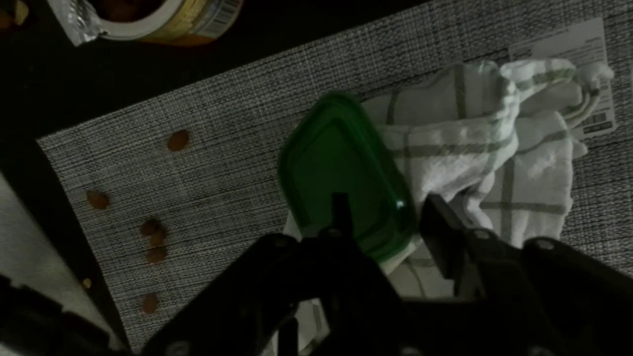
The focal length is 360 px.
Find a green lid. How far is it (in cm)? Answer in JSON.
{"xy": [335, 157], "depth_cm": 18.3}
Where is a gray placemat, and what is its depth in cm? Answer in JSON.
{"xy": [203, 187], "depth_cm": 25.6}
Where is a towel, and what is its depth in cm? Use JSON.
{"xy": [473, 126], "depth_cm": 15.2}
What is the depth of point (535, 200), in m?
0.171
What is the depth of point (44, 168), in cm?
28.0
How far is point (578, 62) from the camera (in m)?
0.191
